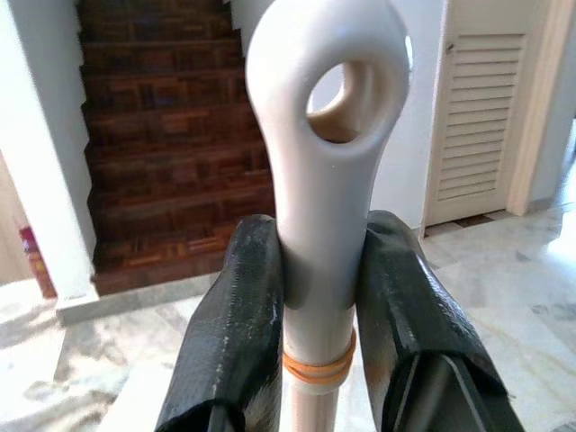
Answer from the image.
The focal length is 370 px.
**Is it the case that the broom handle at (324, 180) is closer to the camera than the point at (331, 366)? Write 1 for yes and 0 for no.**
1

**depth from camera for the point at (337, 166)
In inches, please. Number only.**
2.6

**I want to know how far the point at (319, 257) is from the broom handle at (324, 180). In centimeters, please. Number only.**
1.9

